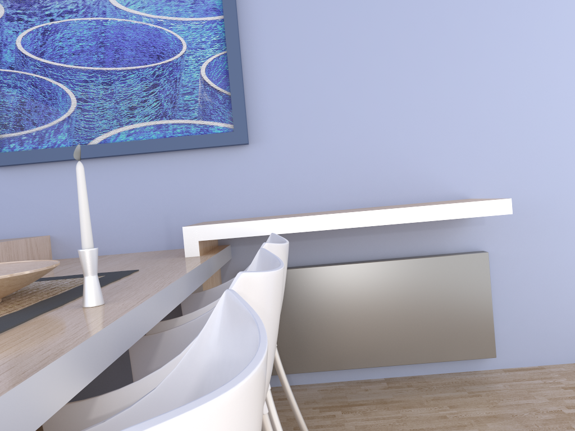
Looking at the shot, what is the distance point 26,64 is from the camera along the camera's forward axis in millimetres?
2360

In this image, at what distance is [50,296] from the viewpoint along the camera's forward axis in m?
1.25

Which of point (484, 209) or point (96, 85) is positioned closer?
point (484, 209)

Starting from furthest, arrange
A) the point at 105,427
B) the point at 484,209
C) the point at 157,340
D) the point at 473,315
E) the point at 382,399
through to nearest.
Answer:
the point at 473,315, the point at 382,399, the point at 484,209, the point at 157,340, the point at 105,427

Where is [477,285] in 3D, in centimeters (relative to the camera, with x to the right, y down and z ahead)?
(89, 33, 234)

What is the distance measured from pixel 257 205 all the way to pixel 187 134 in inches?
18.6

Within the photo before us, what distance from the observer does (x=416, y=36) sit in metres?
2.38

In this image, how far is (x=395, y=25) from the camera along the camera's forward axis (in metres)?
2.39

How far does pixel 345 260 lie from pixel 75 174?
139 cm

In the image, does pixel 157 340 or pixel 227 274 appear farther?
pixel 227 274

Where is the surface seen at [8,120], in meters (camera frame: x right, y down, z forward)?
(-1.33, -0.45, 2.37)

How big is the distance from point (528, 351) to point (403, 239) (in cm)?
81

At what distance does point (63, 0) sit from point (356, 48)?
140cm

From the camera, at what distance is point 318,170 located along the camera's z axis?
7.92ft

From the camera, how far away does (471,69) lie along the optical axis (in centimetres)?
239

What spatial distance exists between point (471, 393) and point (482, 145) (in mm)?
1146

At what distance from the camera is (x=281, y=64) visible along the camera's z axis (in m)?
2.40

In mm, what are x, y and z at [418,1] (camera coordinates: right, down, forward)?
(624, -1024, 2381)

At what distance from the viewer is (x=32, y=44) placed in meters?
2.36

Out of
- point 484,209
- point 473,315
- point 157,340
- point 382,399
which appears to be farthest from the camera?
point 473,315

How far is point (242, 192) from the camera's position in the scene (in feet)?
7.96

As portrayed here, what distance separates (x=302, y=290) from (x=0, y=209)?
1540mm

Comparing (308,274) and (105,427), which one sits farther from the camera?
(308,274)
